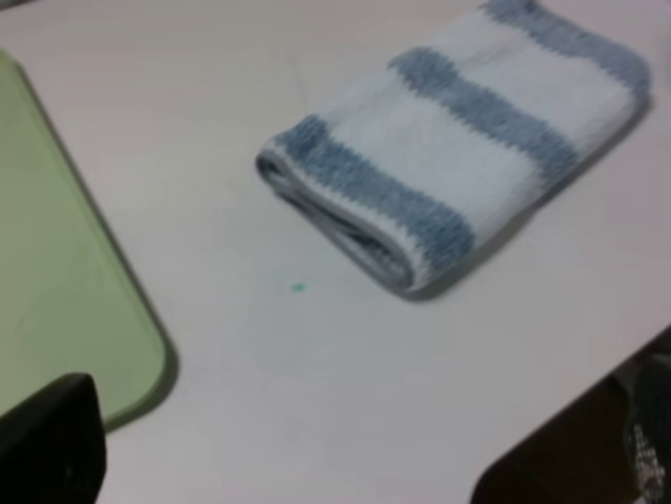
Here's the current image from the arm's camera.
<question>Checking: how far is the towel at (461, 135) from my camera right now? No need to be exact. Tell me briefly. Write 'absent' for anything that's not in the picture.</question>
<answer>Looking through the camera, the towel at (461, 135) is about 488 mm away.</answer>
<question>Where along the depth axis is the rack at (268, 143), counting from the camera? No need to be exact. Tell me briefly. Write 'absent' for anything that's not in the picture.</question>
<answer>absent</answer>
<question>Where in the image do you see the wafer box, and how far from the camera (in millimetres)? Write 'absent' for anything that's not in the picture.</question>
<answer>absent</answer>
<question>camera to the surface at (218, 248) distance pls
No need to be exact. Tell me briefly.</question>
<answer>In camera coordinates, the surface at (218, 248) has a depth of 460 mm.</answer>
